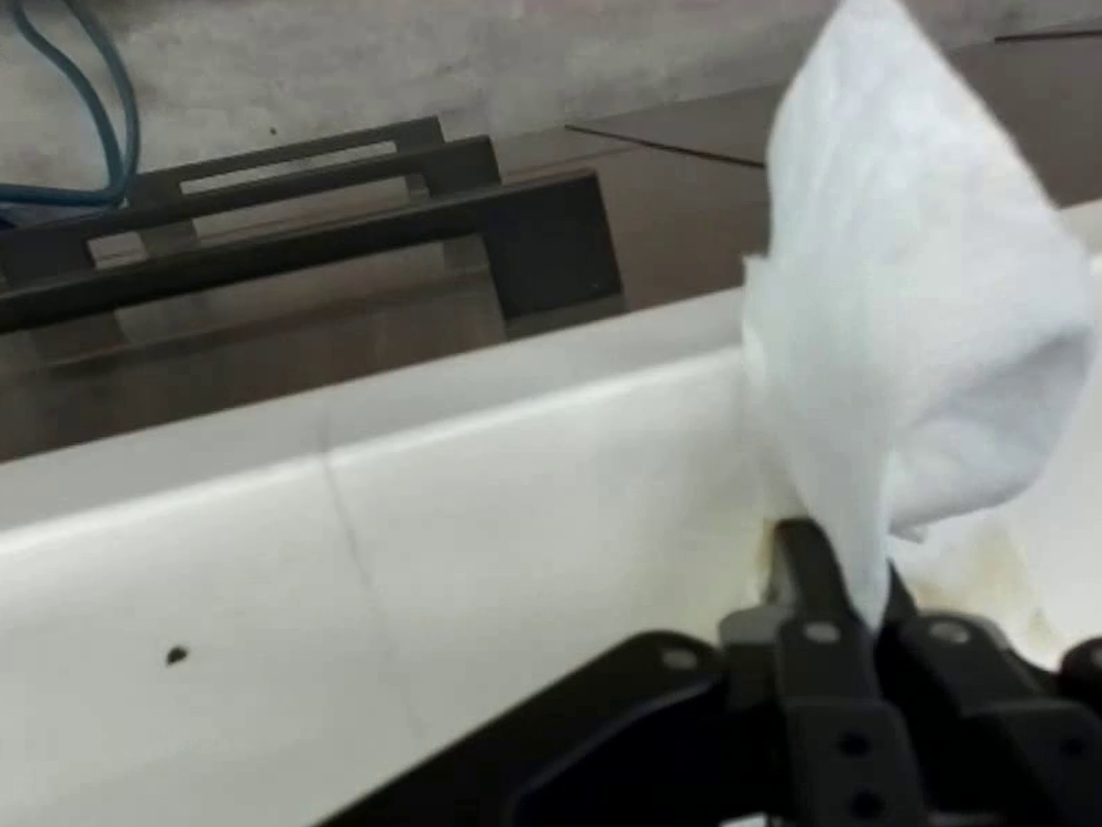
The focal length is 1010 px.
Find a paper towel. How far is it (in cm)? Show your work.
Position in the image: (919, 294)
Endpoints: (745, 385), (1041, 185)
Apparent size = sqrt((1041 - 745)**2 + (385 - 185)**2) = 357 px
Actual size ~ 5.0 cm
Depth = focal length * actual size / apparent size = 1010 * 5.0 / 357 = 14.1 cm
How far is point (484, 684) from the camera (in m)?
0.186
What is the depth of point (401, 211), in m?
0.265
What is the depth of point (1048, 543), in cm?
20.8
